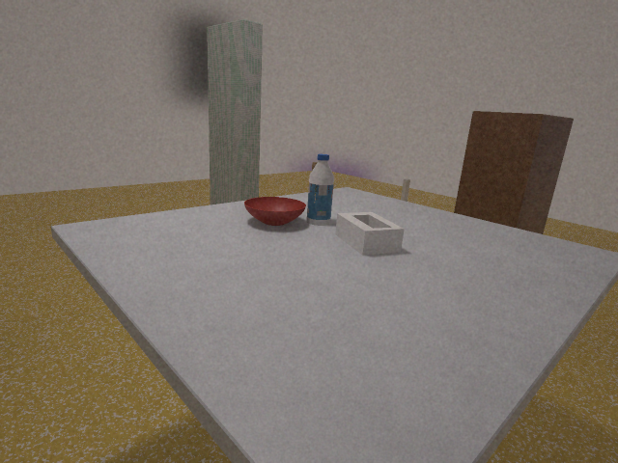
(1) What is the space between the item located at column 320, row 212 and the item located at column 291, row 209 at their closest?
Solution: 8 millimeters
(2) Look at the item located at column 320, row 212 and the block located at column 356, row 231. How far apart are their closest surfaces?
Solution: 76 millimeters
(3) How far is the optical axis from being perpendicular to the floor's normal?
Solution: 18 deg
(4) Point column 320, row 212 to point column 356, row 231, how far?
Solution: 181 millimeters
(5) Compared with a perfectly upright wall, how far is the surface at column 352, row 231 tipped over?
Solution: 1 deg
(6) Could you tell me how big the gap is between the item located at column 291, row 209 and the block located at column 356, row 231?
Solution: 91 millimeters
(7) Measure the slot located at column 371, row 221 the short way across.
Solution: 48 millimeters
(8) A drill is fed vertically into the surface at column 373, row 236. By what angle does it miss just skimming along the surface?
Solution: 0 deg
